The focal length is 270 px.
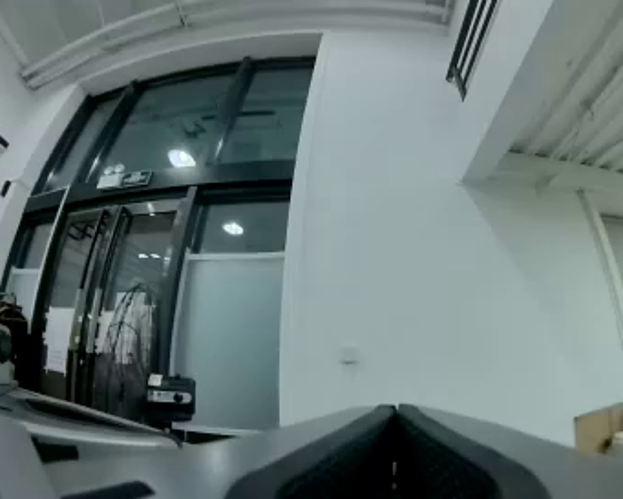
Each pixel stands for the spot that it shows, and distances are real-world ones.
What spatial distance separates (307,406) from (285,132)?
2388 mm

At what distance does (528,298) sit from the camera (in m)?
1.32

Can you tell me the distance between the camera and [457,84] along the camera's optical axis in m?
2.05

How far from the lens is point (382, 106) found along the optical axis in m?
2.11

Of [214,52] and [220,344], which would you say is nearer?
[220,344]

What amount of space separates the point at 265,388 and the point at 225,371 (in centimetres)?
30.6

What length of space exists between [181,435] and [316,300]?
1.38 m

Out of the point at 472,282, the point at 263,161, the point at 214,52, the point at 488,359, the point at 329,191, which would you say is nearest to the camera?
the point at 488,359

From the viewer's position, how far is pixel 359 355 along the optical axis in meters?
1.39

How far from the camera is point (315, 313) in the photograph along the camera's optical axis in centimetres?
152.6

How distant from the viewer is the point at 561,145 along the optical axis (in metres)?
1.46

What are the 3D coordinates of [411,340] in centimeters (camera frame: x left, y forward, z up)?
(-52.7, 136.9, -49.8)

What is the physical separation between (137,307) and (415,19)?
3.97 meters

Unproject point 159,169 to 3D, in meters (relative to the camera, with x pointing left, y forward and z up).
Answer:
(1.413, 2.516, 0.732)

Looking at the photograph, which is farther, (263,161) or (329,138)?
(263,161)

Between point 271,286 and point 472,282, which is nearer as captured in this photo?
point 472,282

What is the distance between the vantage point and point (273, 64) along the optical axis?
3170mm

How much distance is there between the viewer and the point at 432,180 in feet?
5.77

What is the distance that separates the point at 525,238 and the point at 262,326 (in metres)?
1.89

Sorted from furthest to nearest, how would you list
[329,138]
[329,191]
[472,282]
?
1. [329,138]
2. [329,191]
3. [472,282]

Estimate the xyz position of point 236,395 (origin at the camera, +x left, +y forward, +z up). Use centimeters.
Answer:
(53.0, 172.9, -94.0)

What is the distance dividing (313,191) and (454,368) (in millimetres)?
1399

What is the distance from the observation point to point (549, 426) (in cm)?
99.7
